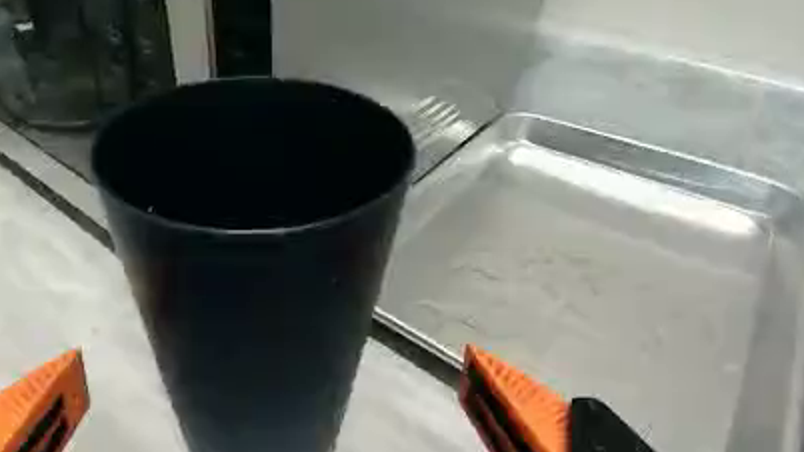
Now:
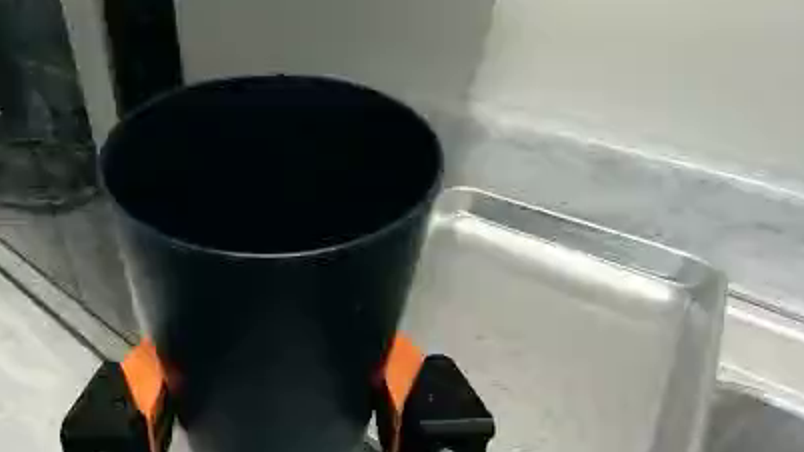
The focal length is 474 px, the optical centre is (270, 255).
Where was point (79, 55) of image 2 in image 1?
out of view
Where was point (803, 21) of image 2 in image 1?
out of view
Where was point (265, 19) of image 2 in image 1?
out of view
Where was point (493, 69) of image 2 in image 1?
out of view
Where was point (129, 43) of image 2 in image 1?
out of view
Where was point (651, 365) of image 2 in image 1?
[735, 293]
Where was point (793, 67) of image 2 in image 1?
out of view
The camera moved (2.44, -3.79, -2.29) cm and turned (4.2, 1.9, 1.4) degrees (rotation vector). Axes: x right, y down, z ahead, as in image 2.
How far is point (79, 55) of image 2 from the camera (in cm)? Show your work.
In image 1: out of view, so can't triangulate
Depth by eye ≈ 16.5 cm
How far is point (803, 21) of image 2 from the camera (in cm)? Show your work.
In image 1: out of view, so can't triangulate
Depth by eye ≈ 32.6 cm
